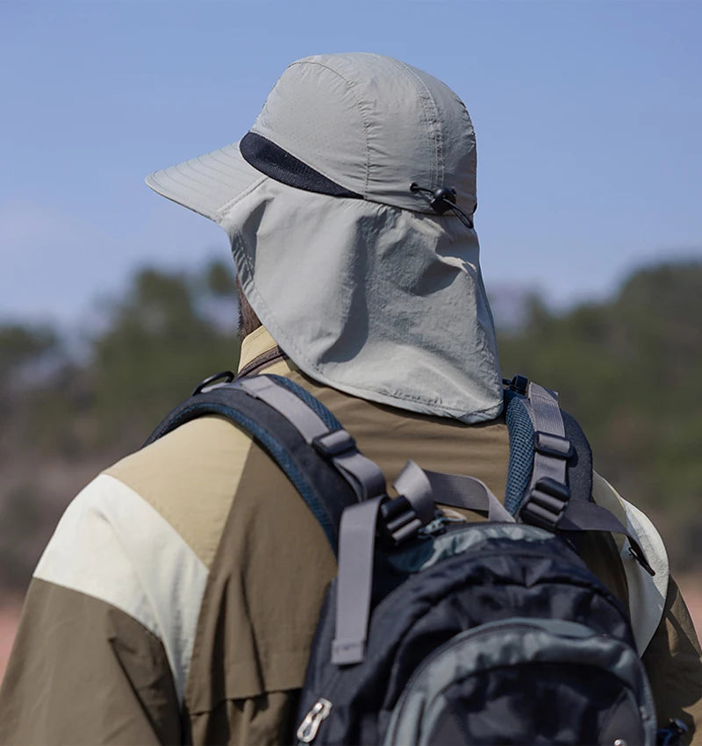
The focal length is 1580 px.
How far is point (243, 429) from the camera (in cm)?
133.0
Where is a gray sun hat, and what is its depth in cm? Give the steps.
Position in the image: (360, 233)
Endpoints: (283, 75), (452, 417)
Size in pixels = √((452 − 283)² + (417 − 75)²) = 381 px
Real size ≈ 34.8 cm
Depth = focal length × real size / size in pixels = 1580 × 34.8 / 381 = 144.3 cm
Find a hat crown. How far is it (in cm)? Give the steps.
Position in the image: (372, 126)
Endpoints: (272, 91), (474, 163)
Size in pixels = √((474 − 272)² + (163 − 91)²) = 214 px
Real size ≈ 19.6 cm
Depth = focal length × real size / size in pixels = 1580 × 19.6 / 214 = 144.7 cm
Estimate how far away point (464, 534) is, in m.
1.306
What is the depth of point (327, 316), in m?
1.412
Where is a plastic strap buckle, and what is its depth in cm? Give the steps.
Position in the image: (545, 504)
Endpoints: (532, 524), (560, 482)
Size in pixels = √((560 − 532)² + (524 − 482)²) = 50 px
Real size ≈ 4.4 cm
Depth = focal length × real size / size in pixels = 1580 × 4.4 / 50 = 139.0 cm
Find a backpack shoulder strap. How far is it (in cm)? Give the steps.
Position in the image: (291, 441)
Endpoints: (200, 385), (374, 496)
Size in pixels = √((374 − 200)² + (496 − 385)²) = 206 px
Real size ≈ 17.0 cm
Depth = focal length × real size / size in pixels = 1580 × 17.0 / 206 = 130.4 cm
